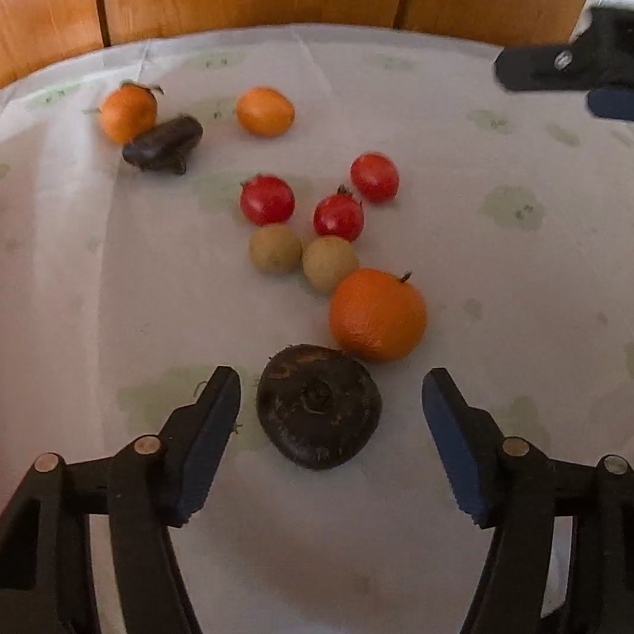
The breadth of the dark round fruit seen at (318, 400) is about 0.05 m.
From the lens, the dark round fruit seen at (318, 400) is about 0.12 m away.
